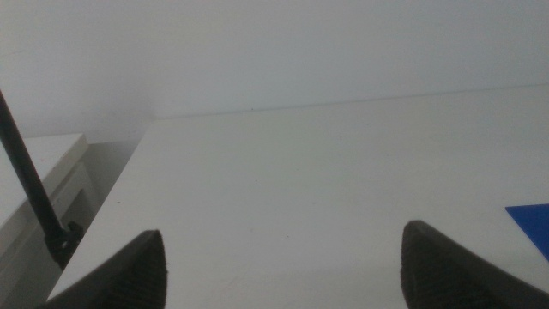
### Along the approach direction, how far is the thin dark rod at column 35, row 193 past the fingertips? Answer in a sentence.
The fingertips would draw even with the thin dark rod at column 35, row 193 after a forward move of 283 millimetres.

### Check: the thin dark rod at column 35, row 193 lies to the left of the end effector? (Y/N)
Y

